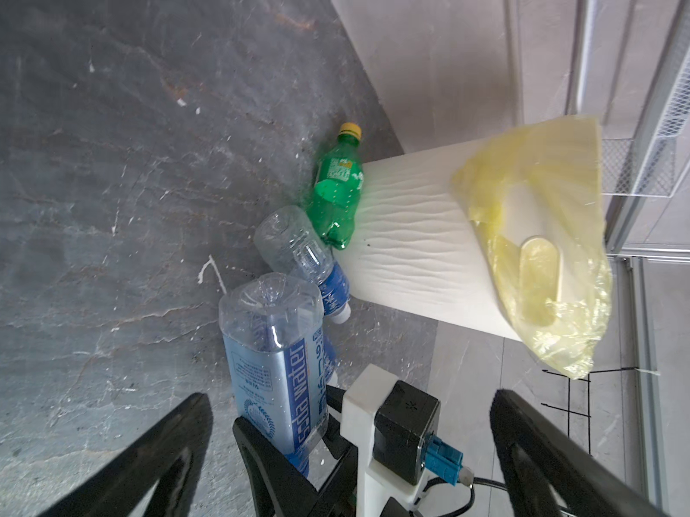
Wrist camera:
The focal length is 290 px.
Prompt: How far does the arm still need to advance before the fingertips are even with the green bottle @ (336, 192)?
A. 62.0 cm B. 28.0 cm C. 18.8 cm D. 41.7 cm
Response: B

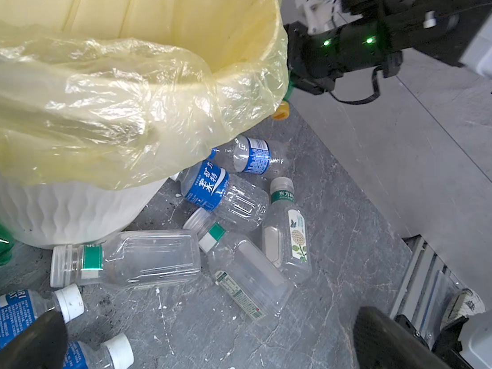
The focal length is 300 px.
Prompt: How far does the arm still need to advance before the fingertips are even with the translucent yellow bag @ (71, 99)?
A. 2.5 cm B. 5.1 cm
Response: B

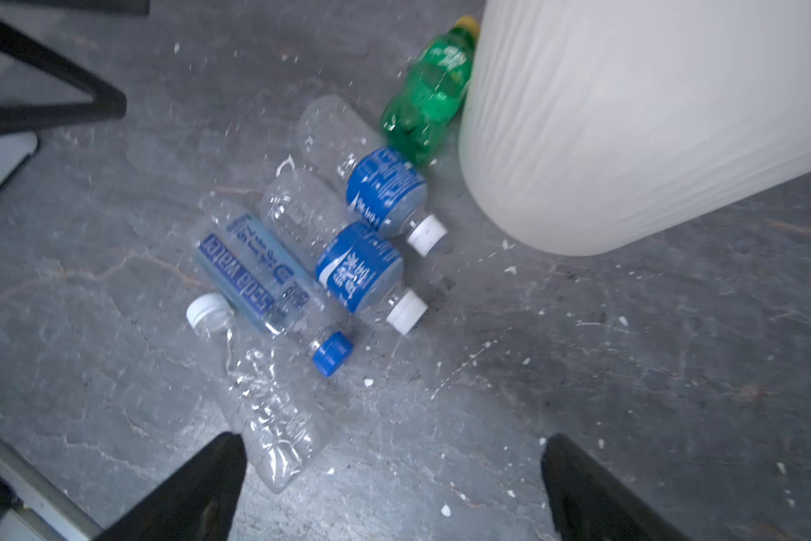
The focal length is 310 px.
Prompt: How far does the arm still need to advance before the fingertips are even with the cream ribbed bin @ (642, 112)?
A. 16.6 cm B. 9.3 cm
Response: B

